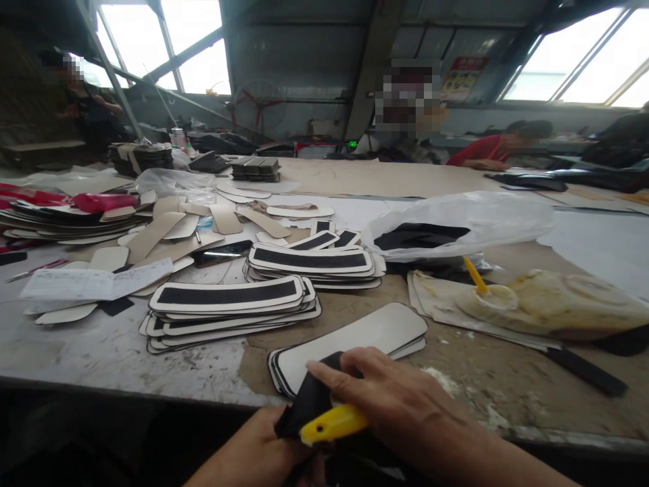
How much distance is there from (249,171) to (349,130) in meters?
3.373

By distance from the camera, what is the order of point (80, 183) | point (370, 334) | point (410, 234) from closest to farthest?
point (370, 334), point (410, 234), point (80, 183)

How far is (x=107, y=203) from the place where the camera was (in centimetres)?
55.7

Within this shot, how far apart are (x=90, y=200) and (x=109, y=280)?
36.7cm

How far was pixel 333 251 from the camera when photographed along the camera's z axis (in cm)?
47.0

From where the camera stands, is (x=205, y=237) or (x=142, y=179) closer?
(x=205, y=237)

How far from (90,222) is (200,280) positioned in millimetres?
427

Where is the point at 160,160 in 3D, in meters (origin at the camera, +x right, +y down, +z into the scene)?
(-0.826, -0.559, 0.950)

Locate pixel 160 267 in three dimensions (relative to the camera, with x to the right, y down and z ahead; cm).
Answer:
(-36.9, 7.2, 42.2)

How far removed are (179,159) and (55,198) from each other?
666 millimetres

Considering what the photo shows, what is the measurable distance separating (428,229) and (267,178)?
830 millimetres

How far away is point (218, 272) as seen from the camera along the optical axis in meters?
0.462

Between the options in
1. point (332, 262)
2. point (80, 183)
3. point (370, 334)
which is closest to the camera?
point (370, 334)

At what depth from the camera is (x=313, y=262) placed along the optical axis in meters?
0.433

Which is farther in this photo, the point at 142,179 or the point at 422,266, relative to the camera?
the point at 142,179

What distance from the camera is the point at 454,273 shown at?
56.4 centimetres

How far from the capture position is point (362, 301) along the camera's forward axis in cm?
45.0

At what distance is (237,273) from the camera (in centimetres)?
46.9

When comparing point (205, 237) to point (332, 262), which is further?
point (205, 237)

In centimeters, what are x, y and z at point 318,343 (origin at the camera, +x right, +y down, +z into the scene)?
(-1.2, 20.5, 32.7)

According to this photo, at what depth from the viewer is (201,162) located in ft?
3.847

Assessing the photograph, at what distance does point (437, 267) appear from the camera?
55.7 cm

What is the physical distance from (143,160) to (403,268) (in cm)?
131.0
